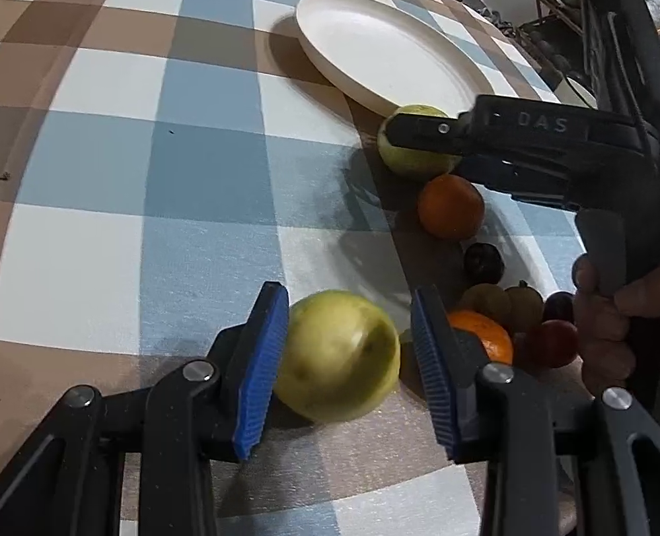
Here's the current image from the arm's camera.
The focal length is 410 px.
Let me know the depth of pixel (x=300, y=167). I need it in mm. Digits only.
226

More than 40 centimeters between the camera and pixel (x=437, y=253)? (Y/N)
N

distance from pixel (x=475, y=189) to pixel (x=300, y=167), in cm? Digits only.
10

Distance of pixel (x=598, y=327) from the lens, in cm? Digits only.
16

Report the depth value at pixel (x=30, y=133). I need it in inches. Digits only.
6

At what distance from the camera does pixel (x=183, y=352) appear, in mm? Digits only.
152

